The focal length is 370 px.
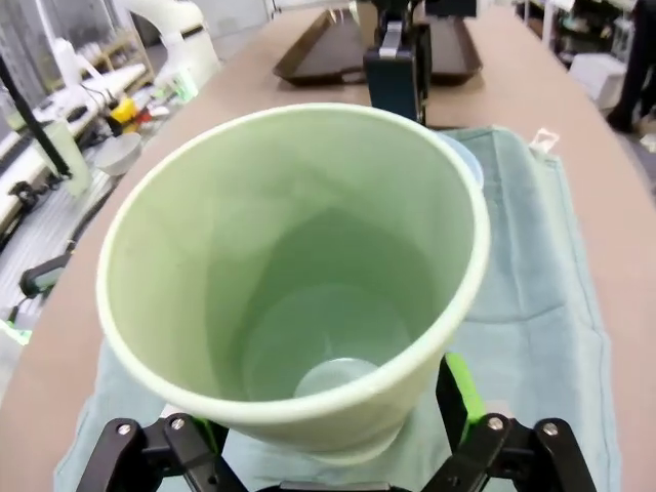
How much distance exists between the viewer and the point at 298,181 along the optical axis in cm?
12.4

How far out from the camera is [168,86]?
0.796 meters

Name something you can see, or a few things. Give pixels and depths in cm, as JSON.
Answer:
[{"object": "empty pale green tall tumbler", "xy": [297, 276], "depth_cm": 15.3}]

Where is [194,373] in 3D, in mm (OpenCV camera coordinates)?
(-42, 36, 104)

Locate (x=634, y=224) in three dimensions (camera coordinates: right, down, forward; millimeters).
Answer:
(261, -25, 244)

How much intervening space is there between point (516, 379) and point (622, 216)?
0.190 metres

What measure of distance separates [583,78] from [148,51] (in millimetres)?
4829

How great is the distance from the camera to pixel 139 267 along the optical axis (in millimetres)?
92

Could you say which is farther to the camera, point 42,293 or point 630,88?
point 630,88

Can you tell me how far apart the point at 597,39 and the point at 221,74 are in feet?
8.859

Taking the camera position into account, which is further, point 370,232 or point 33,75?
point 33,75

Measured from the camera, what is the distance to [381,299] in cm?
15.7

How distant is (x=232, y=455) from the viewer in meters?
0.190

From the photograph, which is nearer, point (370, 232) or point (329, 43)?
point (370, 232)

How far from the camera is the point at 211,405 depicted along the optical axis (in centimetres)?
6.2

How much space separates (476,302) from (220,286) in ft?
0.539

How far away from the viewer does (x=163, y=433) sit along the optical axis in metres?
0.090

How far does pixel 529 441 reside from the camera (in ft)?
0.275
